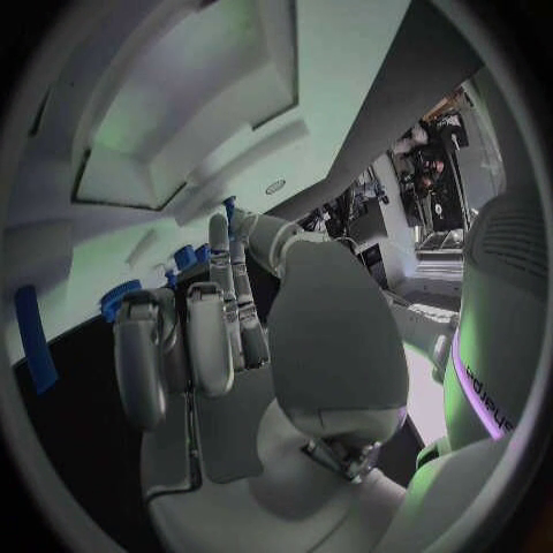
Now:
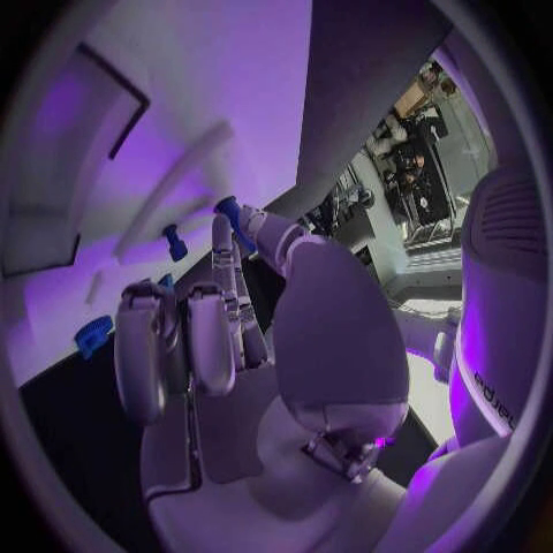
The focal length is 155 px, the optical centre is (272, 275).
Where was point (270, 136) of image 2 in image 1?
[324, 138]
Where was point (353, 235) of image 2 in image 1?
[365, 231]
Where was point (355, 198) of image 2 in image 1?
[371, 194]
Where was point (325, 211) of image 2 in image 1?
[342, 204]
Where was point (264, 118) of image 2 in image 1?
[325, 124]
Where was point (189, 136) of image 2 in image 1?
[276, 128]
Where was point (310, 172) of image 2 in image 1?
[340, 167]
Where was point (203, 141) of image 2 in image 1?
[282, 134]
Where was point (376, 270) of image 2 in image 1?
[384, 269]
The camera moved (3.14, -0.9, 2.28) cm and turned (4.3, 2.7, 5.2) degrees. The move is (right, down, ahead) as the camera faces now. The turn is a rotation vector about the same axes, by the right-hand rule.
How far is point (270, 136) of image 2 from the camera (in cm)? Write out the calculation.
In image 1: (324, 138)
Lens distortion: too large to triangulate
Depth by eye ≈ 9.2 cm
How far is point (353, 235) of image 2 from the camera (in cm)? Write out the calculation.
In image 1: (365, 231)
Lens distortion: too large to triangulate
Depth by eye ≈ 136.6 cm
